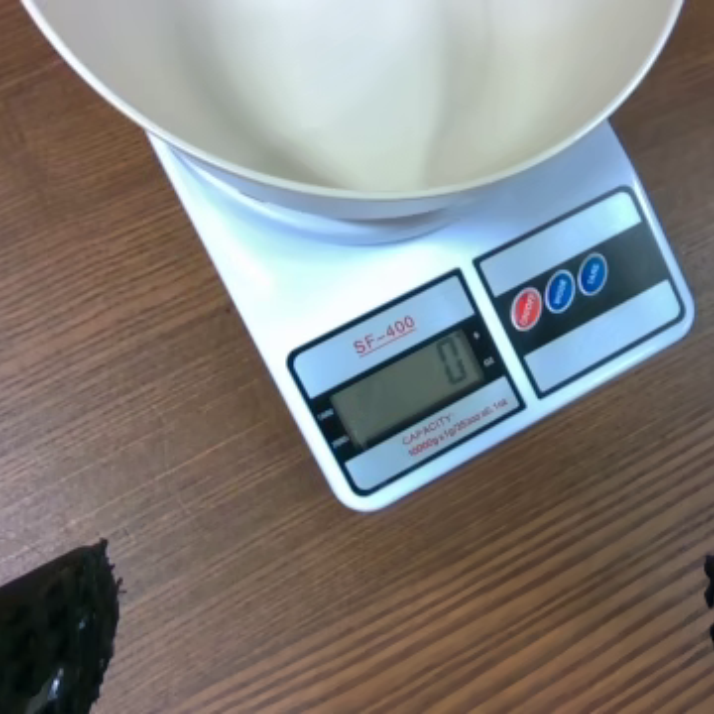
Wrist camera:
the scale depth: 225 millimeters
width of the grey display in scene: 19 millimeters
